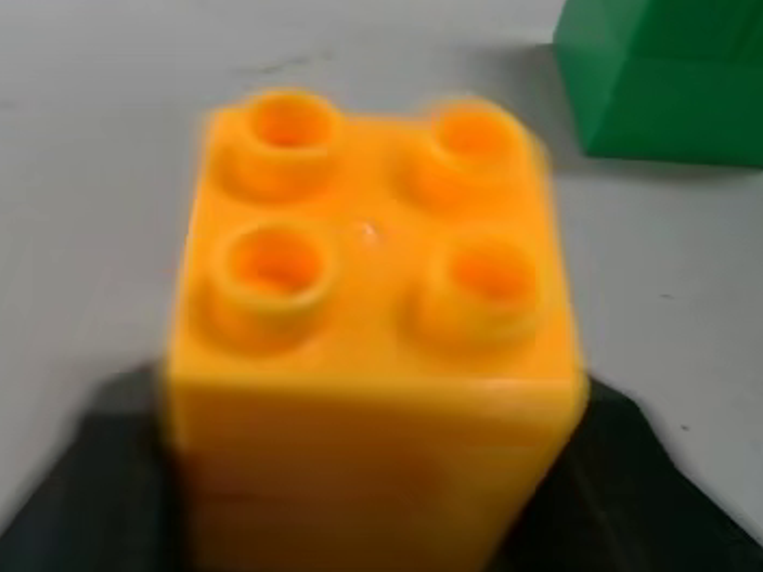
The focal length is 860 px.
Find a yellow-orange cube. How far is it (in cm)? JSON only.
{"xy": [376, 375], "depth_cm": 6.8}
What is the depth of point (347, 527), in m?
0.083
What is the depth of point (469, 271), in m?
0.072
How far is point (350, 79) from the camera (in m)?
0.142
